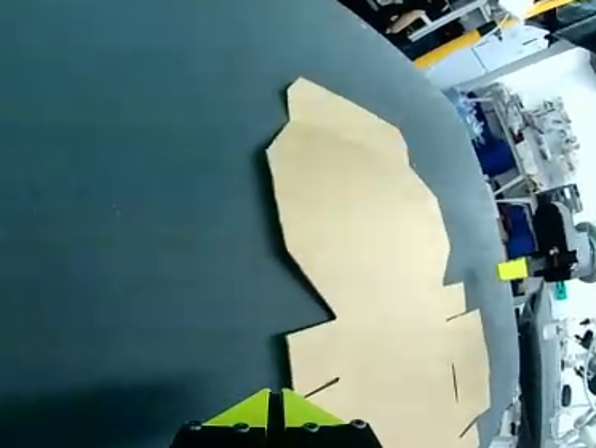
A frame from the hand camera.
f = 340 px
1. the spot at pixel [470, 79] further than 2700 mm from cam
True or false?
True
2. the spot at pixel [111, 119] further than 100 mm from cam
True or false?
True
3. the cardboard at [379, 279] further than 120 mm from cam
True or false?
True
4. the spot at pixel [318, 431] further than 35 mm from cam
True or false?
True
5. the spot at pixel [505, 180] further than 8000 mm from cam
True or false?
False
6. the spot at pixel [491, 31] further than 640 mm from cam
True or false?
True
